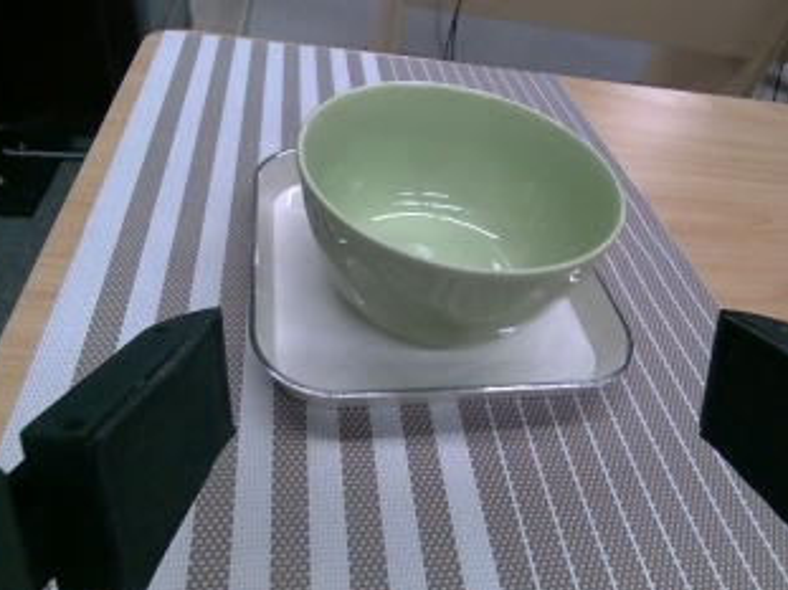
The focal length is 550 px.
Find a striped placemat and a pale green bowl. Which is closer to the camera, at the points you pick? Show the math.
Striped placemat: at (561, 500), depth ≈ 19.0 cm
Pale green bowl: at (464, 198), depth ≈ 26.3 cm
Depths: 19.0 < 26.3
Closer to the camera: striped placemat
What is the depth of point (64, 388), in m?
0.185
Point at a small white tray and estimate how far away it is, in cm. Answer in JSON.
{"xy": [338, 360], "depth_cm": 21.1}
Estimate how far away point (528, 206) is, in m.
0.248
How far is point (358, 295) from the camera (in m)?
0.196
